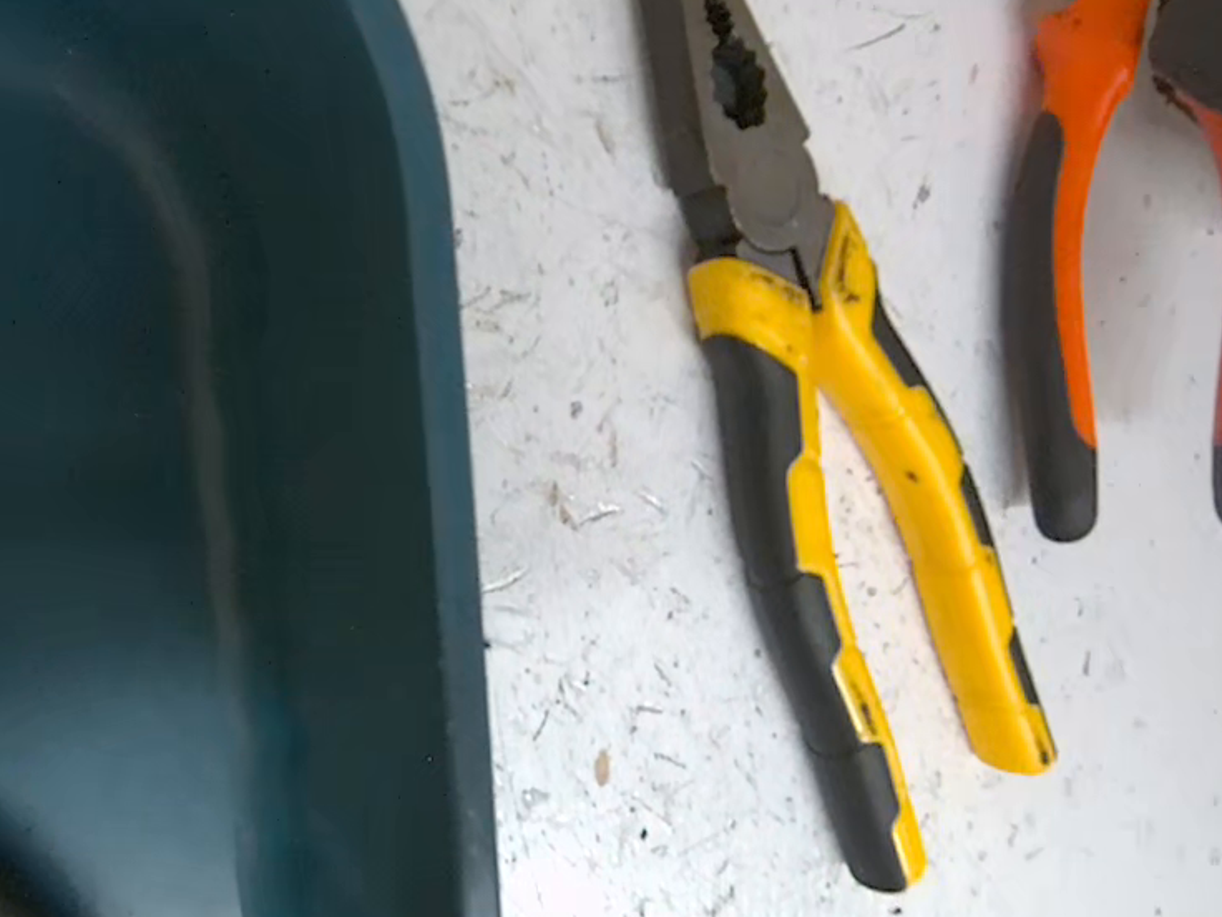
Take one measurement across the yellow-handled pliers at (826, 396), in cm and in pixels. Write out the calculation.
Actual span ≈ 4.1 cm
Opposite edges: (722, 428), (919, 368)
Span in pixels = √((919 - 722)² + (428 - 368)²) = 206 px
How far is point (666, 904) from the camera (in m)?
0.221
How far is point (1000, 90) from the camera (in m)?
0.239
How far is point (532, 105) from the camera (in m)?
0.196
